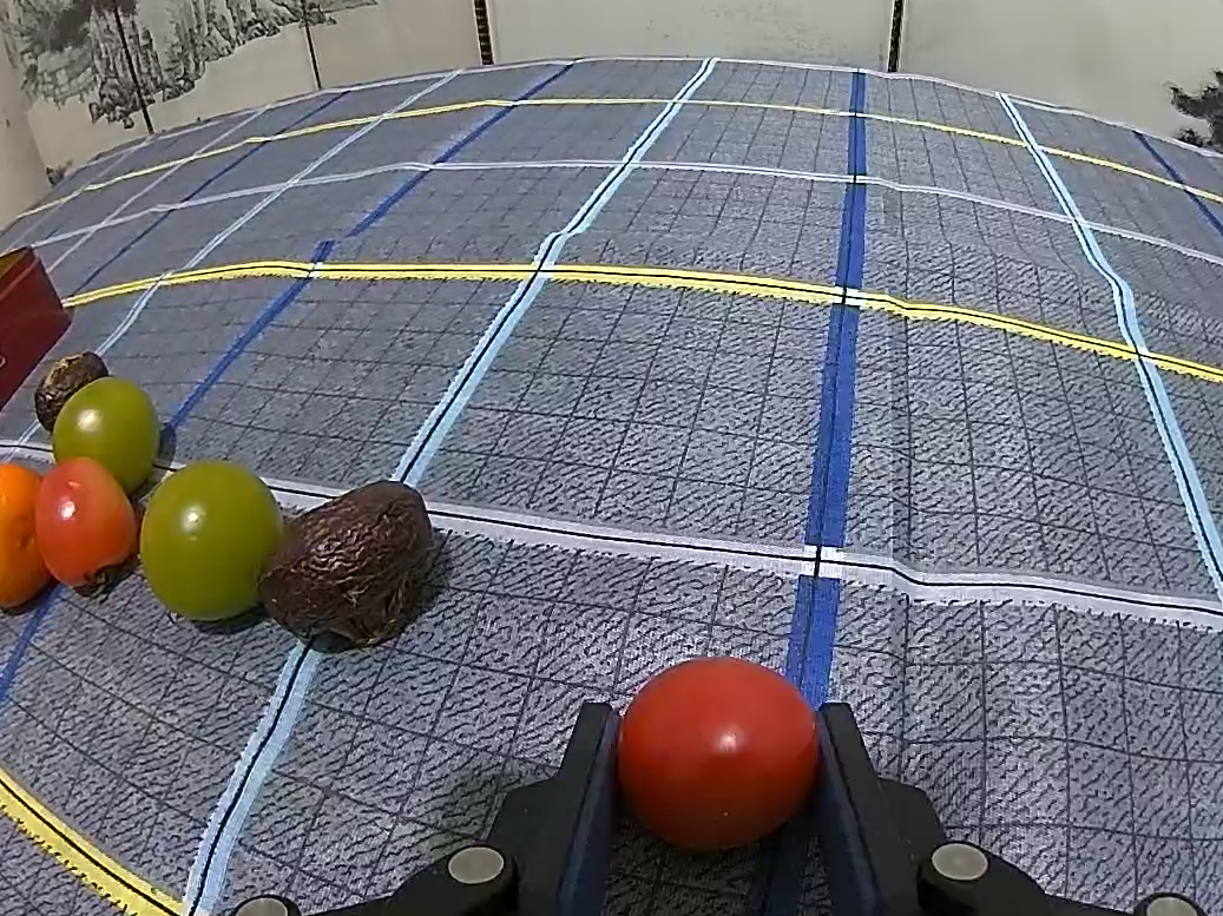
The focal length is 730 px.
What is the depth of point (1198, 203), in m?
0.317
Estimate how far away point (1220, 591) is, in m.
0.147
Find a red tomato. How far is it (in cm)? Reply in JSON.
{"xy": [718, 750], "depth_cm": 10.1}
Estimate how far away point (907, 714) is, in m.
0.131
